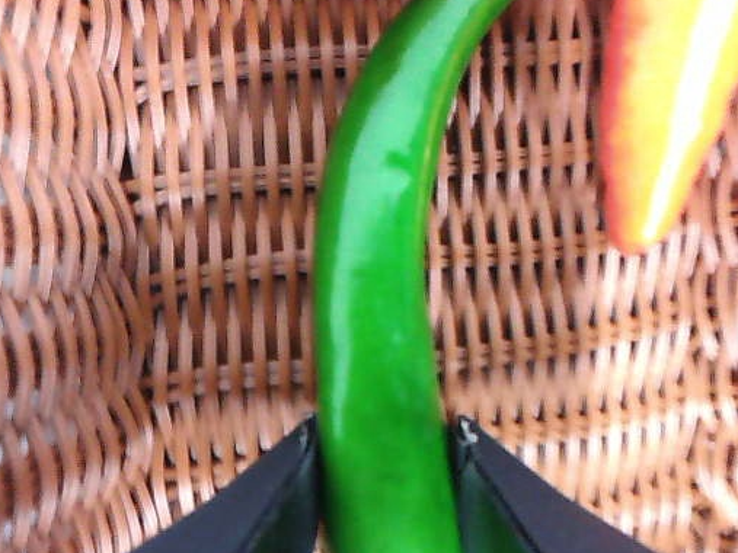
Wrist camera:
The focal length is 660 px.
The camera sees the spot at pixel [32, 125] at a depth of 0.12 metres.
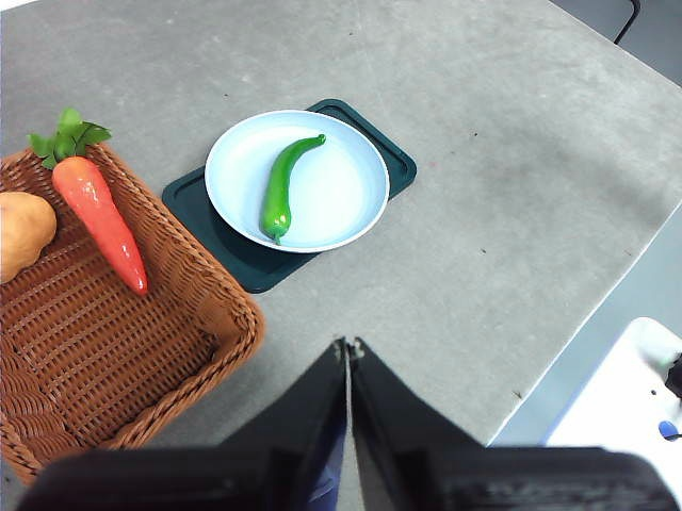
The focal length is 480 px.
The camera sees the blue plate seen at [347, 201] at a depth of 0.55 metres.
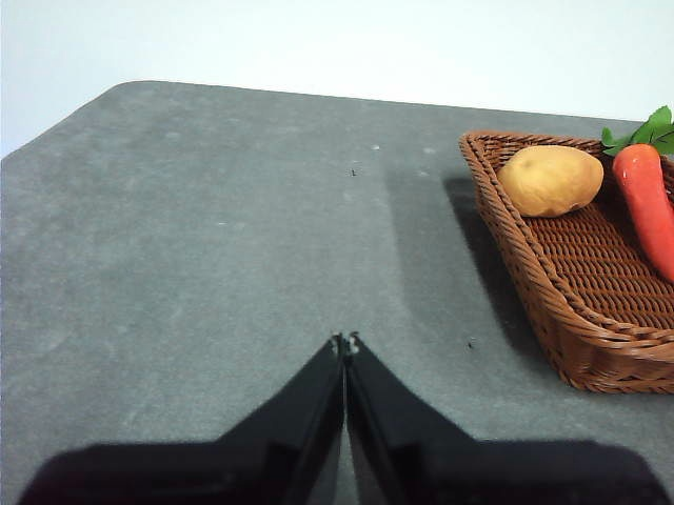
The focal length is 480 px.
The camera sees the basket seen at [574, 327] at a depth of 0.23 metres.
